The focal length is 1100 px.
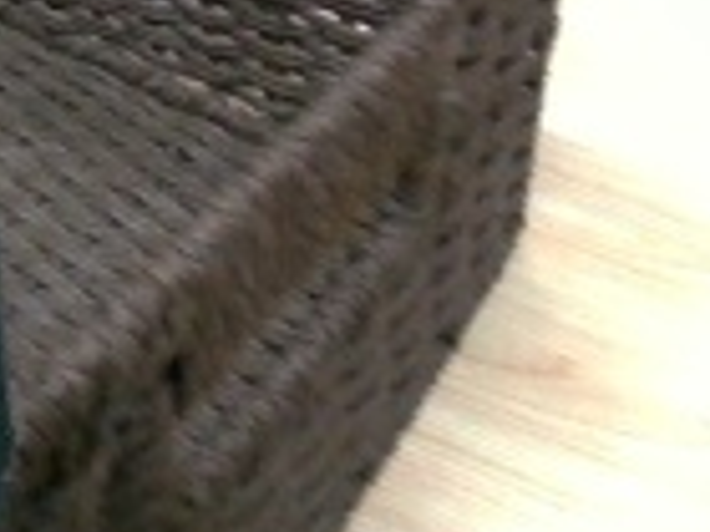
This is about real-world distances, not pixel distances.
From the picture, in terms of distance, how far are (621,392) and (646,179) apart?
0.308 feet

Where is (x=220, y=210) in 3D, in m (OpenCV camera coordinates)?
(-0.019, -0.008, 0.158)

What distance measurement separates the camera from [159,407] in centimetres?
15.4

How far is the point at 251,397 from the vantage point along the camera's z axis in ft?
0.648

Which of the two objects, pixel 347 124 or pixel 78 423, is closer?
pixel 78 423

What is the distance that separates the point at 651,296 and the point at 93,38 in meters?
0.210

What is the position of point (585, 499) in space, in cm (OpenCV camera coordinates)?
(5.6, 5.7, 27.0)

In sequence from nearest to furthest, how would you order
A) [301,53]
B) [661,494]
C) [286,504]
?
[286,504] → [661,494] → [301,53]

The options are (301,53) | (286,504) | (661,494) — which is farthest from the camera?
(301,53)

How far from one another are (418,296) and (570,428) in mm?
63

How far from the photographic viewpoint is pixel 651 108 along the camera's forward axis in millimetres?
390

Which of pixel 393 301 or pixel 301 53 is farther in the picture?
pixel 301 53

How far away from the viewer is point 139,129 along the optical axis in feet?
1.183

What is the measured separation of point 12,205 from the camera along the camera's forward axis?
33.3cm

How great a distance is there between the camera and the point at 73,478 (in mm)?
139

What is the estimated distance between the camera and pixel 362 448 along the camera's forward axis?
0.253m

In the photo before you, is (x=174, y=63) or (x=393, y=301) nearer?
(x=393, y=301)

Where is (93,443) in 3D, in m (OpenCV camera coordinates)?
(-0.034, 0.023, 0.141)

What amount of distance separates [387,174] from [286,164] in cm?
3.4

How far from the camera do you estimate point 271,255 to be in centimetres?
16.8

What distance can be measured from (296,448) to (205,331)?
0.213 feet

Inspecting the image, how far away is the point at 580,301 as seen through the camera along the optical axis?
319mm
